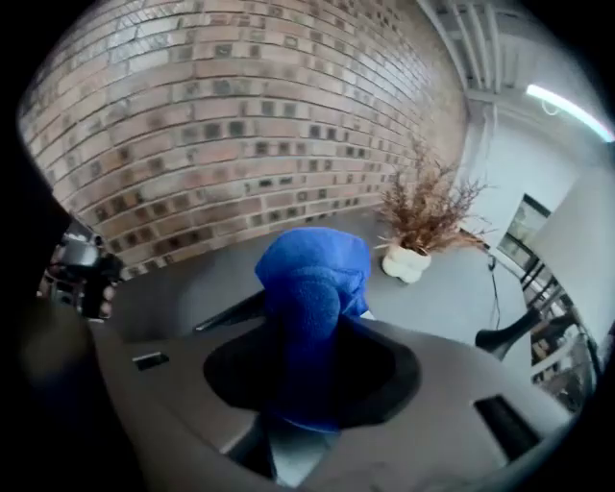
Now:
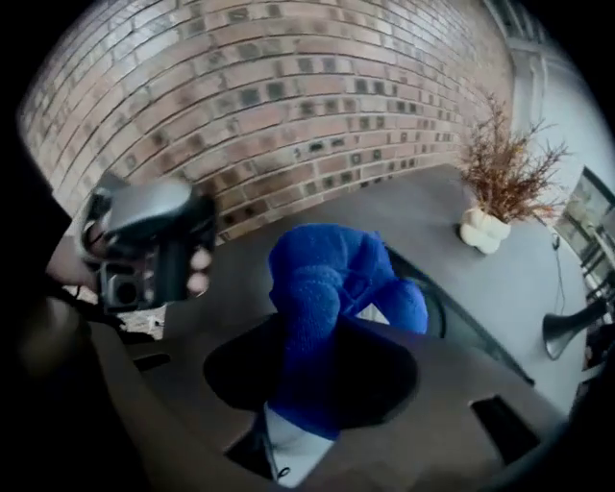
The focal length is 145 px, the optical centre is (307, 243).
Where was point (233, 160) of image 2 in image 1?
[186, 187]
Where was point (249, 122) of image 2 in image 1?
[207, 154]
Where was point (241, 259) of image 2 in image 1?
[180, 283]
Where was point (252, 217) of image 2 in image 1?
[197, 243]
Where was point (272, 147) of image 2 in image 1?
[224, 179]
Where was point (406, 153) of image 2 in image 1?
[351, 192]
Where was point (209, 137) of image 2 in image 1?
[169, 162]
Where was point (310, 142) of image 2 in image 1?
[260, 179]
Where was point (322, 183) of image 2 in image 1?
[268, 216]
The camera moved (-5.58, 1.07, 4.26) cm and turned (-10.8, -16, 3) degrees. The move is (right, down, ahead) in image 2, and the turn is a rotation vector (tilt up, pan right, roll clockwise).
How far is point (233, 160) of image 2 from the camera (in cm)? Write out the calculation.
Same point in image 1: (186, 187)
Lens distortion: too large to triangulate
Depth by eye ≈ 33.4 cm
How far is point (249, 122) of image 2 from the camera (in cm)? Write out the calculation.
Same point in image 1: (207, 154)
Lens distortion: too large to triangulate
Depth by eye ≈ 28.8 cm
